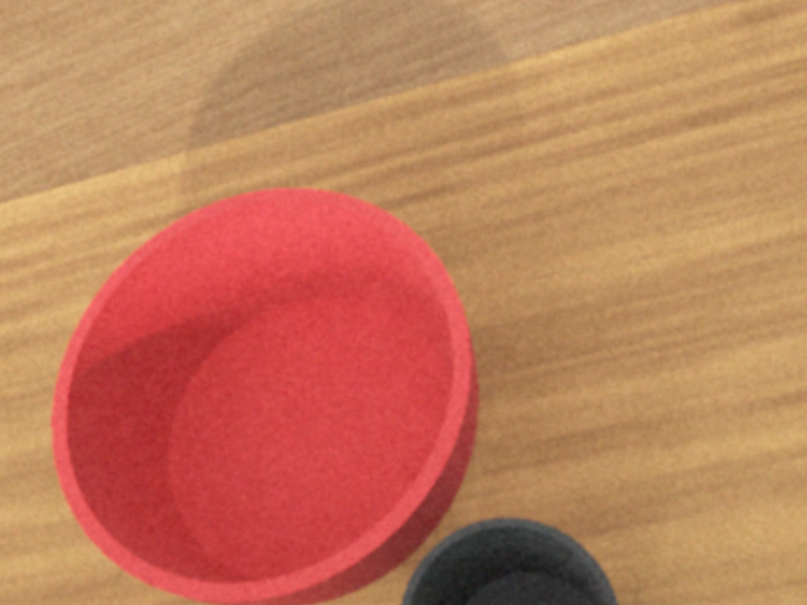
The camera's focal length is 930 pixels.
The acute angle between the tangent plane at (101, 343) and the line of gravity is 2 deg.
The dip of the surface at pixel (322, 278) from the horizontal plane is 74 deg.
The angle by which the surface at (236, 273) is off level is 80 deg.
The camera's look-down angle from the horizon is 60 deg.
